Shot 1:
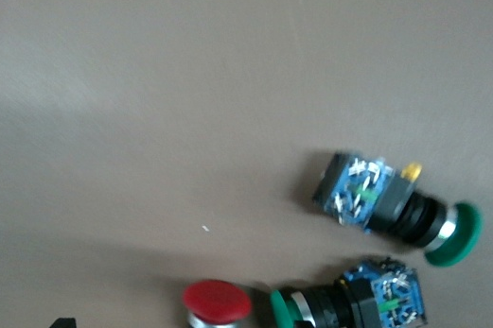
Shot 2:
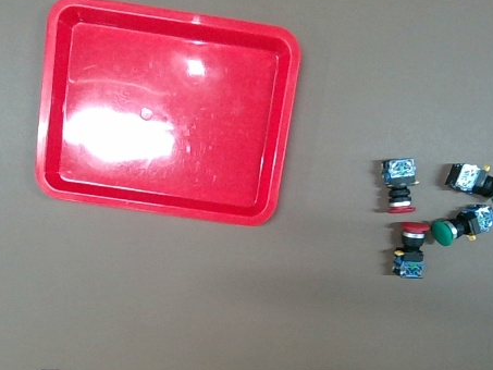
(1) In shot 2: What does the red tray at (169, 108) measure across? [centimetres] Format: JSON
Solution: {"value_cm": 33.6}
